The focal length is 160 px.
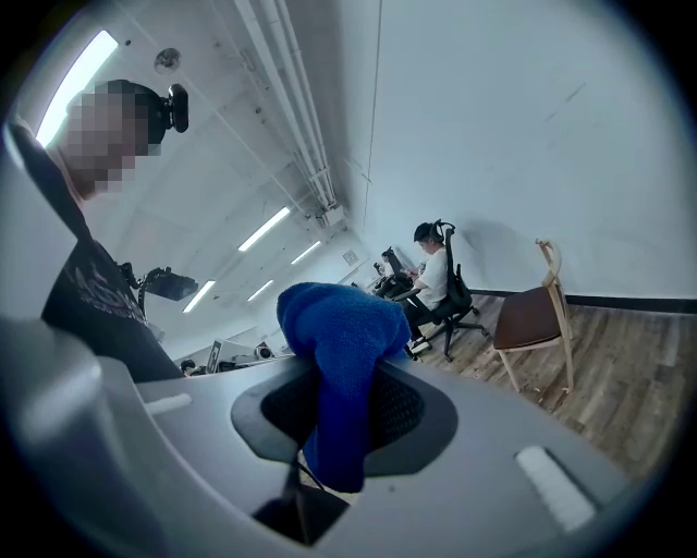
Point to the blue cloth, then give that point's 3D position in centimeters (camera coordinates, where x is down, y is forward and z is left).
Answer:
(338,334), at (2.9, 7.9, 0.5)

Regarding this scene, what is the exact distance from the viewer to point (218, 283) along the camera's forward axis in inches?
156.52

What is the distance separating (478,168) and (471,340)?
1374mm

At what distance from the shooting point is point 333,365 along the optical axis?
0.076 metres

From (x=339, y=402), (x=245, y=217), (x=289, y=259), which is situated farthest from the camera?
(x=289, y=259)

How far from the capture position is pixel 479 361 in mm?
974

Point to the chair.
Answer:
(530, 315)

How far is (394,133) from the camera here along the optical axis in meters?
1.181

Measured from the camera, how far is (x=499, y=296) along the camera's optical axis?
134.6 cm

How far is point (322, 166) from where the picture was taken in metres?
2.233

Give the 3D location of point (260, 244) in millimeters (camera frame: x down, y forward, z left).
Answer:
(-844, 4101, 2339)

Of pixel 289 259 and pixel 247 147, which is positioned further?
pixel 289 259

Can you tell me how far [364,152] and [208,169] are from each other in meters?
2.361

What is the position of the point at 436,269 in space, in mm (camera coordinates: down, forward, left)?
(-49, 1176, -674)

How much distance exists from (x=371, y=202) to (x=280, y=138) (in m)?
1.932

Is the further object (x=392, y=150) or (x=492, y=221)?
(x=392, y=150)

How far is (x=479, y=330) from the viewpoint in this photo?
123.2 centimetres

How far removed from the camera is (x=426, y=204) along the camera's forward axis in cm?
158.2

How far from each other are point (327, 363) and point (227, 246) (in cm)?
434.2
